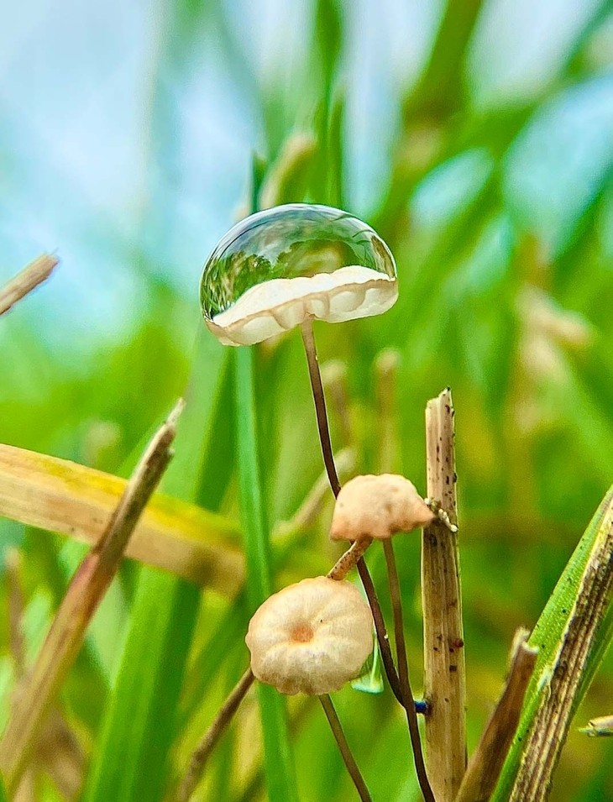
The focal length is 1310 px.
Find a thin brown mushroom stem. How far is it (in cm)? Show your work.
Pixel: (337, 490)
Opposite edges: (303, 325), (400, 701)
Apparent size = sqrt((400 - 303)^2 + (701 - 325)^2) = 388 px
Real size: about 1.9 cm
Depth = focal length * real size / apparent size = 1310 * 1.9 / 388 = 6.4 cm
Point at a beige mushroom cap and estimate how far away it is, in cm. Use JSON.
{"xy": [304, 303], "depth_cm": 6.1}
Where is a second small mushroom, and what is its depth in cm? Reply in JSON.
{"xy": [378, 508], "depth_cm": 5.5}
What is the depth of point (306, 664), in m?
0.055
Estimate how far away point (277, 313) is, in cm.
6.1
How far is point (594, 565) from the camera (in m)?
0.063
